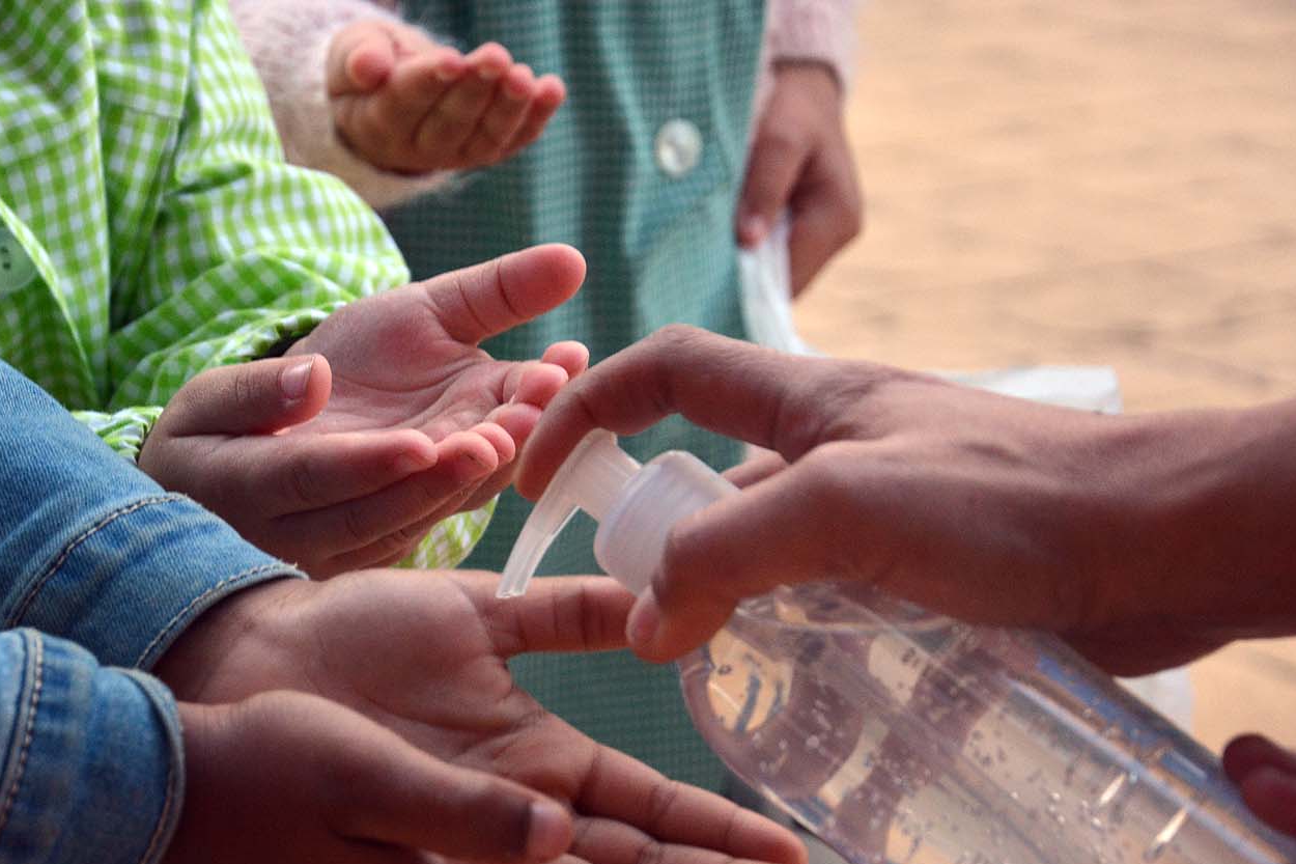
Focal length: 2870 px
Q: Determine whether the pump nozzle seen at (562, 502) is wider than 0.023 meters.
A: no
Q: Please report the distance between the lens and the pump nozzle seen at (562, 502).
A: 0.553 meters
